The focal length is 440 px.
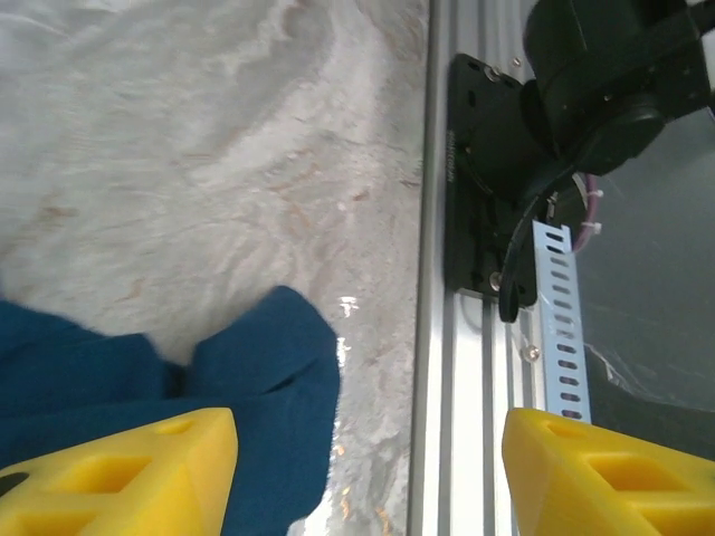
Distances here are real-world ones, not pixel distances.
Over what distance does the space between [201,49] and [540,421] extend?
265 mm

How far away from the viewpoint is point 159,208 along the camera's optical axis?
0.704 ft

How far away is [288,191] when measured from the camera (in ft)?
0.816

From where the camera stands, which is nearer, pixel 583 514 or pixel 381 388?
pixel 583 514

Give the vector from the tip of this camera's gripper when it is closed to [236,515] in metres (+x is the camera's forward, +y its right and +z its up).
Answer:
(0.079, -0.051, -0.063)

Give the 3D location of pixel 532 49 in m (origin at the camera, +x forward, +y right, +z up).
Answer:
(0.226, 0.088, 0.114)

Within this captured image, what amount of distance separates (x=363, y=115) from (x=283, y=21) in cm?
8.1

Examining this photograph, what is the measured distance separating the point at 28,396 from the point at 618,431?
33.6 centimetres

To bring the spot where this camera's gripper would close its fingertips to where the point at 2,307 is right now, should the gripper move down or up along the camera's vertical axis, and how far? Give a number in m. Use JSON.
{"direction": "up", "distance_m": 0.020}

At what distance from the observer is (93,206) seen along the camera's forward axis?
0.202 meters

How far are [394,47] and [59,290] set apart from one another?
0.272 metres

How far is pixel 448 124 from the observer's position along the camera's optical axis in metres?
0.318

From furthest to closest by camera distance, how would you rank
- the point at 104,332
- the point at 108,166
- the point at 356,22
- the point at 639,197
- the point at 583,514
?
the point at 639,197
the point at 356,22
the point at 108,166
the point at 104,332
the point at 583,514

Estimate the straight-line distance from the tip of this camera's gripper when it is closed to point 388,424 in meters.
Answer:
0.145

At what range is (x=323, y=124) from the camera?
10.80 inches

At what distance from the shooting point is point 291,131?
0.263 meters

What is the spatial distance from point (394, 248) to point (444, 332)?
58 mm

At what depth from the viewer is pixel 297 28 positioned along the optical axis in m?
0.291

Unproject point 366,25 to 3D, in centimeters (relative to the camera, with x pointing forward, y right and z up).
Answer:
(32.1, 0.3, 18.0)

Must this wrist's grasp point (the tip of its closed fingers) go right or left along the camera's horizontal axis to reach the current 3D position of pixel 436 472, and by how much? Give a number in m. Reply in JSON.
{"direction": "right", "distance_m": 0.037}

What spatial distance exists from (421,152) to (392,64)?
0.073m

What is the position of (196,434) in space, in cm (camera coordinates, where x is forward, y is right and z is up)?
(7.7, -3.0, -2.9)

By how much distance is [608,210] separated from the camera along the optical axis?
37.7 centimetres

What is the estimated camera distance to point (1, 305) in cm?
16.7

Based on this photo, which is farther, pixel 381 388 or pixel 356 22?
pixel 356 22

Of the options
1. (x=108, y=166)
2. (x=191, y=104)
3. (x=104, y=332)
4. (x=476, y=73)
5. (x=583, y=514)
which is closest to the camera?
(x=583, y=514)
